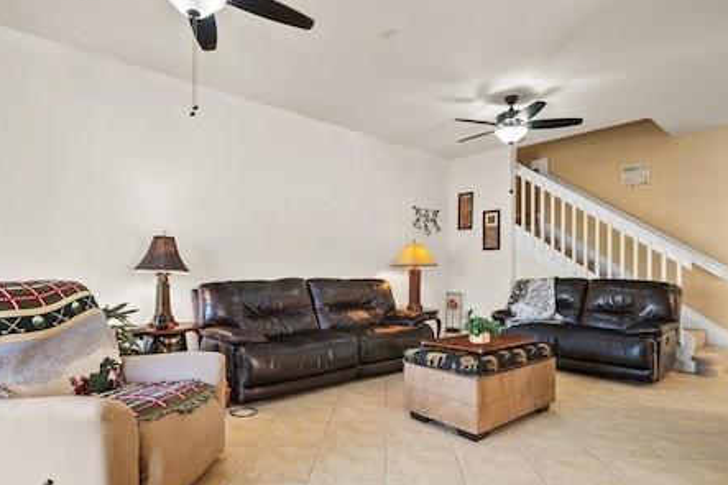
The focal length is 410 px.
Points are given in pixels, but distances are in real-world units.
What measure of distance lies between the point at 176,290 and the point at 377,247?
2.55 meters

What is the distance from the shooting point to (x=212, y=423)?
79.4 inches

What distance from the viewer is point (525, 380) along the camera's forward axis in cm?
272

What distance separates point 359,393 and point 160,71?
3.25 meters

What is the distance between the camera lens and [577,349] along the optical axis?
3.89 m

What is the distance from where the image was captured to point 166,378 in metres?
2.12

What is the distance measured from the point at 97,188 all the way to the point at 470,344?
314 cm

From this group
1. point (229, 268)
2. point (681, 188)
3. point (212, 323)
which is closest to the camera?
point (212, 323)

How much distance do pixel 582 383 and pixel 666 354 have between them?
86cm

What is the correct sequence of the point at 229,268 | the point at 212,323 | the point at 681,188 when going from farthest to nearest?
the point at 681,188 > the point at 229,268 > the point at 212,323

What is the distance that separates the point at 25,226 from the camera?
302 centimetres

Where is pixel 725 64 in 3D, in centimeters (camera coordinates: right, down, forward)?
(294, -143, 349)

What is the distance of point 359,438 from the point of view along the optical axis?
8.09 feet

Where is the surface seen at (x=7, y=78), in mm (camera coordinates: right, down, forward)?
(-2552, -1161, 3050)

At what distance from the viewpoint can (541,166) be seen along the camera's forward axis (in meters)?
6.57

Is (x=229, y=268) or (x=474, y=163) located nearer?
(x=229, y=268)

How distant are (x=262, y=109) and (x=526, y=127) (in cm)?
264

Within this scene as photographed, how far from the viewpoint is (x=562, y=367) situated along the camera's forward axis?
4045mm

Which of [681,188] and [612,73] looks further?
[681,188]

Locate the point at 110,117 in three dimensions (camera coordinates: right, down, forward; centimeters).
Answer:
(-207, -101, 347)

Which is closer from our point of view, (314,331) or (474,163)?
(314,331)

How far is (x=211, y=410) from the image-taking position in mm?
2016

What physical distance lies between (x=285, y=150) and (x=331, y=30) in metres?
1.75
